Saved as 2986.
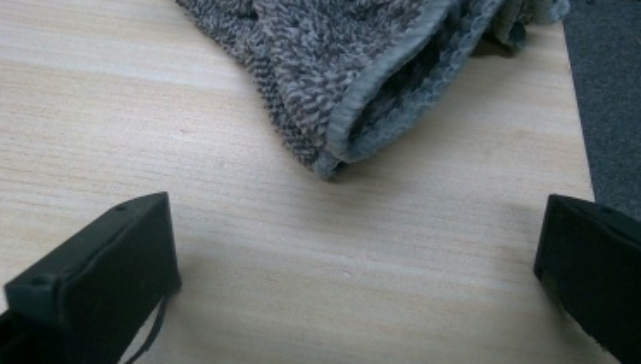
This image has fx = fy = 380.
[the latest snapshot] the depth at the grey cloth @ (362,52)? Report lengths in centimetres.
The grey cloth @ (362,52) sits about 8.6 cm away.
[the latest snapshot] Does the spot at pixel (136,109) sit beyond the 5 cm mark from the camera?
yes
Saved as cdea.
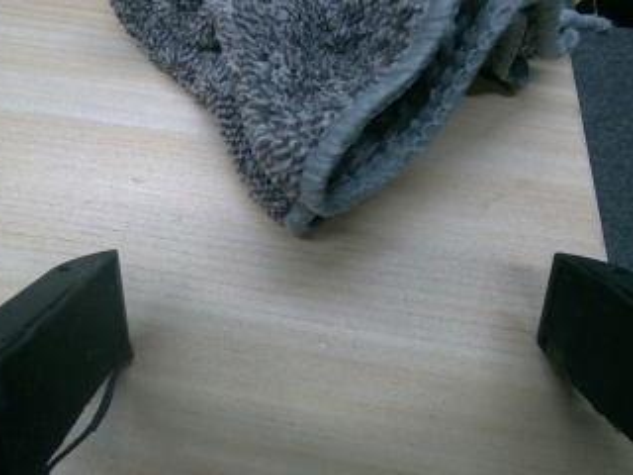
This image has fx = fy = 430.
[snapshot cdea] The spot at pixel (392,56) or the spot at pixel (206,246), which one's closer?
It looks like the spot at pixel (392,56) is nearer.
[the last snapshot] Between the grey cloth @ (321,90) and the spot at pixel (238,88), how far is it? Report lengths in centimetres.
roughly 1.9 cm
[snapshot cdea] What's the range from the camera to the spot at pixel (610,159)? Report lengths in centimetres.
Somewhere near 88.6 cm.
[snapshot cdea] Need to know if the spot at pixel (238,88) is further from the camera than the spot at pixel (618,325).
yes
